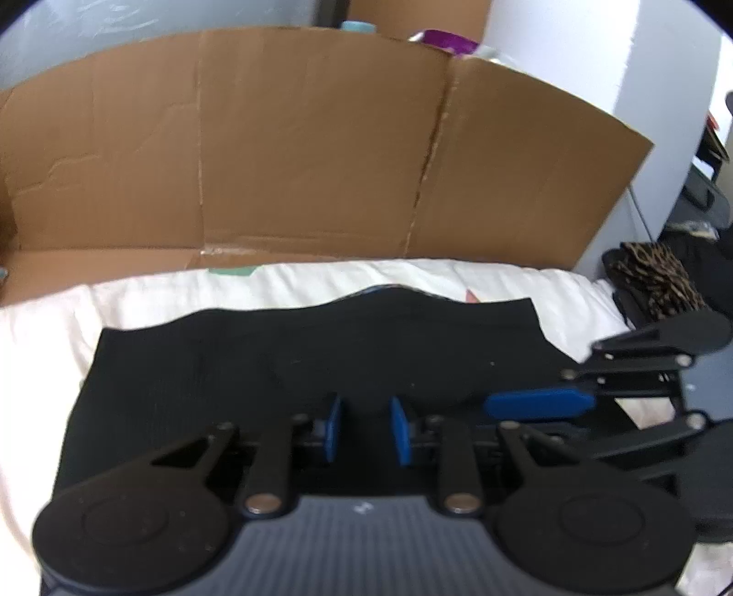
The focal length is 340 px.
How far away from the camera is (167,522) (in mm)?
44

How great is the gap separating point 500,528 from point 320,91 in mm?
278

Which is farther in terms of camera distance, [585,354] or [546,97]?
[585,354]

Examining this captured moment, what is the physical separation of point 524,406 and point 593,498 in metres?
0.099

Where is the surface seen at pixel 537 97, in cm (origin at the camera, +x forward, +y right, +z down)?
(19.6, 13.6, -17.2)

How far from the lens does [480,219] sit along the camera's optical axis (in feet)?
0.974

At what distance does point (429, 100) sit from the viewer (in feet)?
0.745

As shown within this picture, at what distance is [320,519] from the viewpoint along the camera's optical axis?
5.2cm

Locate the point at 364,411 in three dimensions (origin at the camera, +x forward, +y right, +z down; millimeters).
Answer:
(145, 1, 41)

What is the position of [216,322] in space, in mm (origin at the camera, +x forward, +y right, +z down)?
(171, -80, 3)

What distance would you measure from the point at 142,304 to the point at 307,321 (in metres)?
0.130

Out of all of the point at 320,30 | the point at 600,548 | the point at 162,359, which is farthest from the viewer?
the point at 320,30

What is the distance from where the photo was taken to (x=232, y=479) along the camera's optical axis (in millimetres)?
74

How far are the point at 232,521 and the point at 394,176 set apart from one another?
0.278m

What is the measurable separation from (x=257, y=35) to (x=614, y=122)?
11.98 inches

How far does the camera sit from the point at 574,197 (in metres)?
0.268

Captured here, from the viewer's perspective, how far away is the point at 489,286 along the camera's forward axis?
279 millimetres

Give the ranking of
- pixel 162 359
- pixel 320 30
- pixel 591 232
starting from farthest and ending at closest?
pixel 591 232 > pixel 320 30 > pixel 162 359

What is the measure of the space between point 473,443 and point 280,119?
0.850ft

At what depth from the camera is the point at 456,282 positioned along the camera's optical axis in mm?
266

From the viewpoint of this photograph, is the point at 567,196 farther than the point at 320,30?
Yes

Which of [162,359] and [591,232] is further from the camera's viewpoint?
[591,232]

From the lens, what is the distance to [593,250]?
1.141 ft
